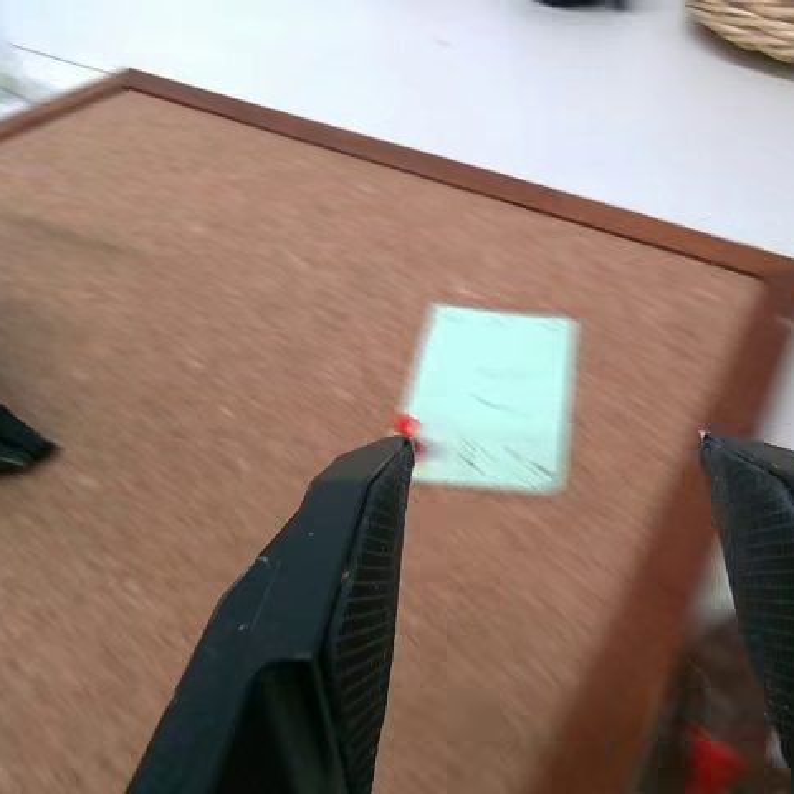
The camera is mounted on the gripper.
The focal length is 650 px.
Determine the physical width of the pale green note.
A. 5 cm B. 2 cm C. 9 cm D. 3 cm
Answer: A
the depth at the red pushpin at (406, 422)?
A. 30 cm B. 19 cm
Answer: B
